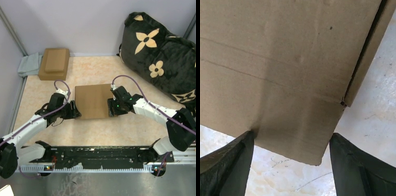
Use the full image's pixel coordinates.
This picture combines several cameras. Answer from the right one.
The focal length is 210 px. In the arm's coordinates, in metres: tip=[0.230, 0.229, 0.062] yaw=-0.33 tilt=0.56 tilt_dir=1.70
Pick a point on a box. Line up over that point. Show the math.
Box: at (258, 46)
Going straight down, the gripper lands at: (289, 138)
Gap right in the picture ≈ -0.014 m
Gap up in the picture ≈ 0.065 m
Picture right, in the arm's axes = (cos(yaw), sin(yaw)) = (cos(-0.33), sin(-0.33)) = (0.946, -0.324)
Picture up, in the arm's axes = (-sin(yaw), cos(yaw)) = (0.324, 0.946)
Move = gap right · picture right + gap up · picture up = -0.014 · (0.946, -0.324) + 0.065 · (0.324, 0.946) = (0.008, 0.066) m
Target = tip + move = (0.230, 0.229) + (0.008, 0.066) = (0.238, 0.295) m
Length of the move = √(0.008² + 0.066²) = 0.066 m
Lined up before the move (within 0.02 m)? 0.066 ≥ 0.02, so no
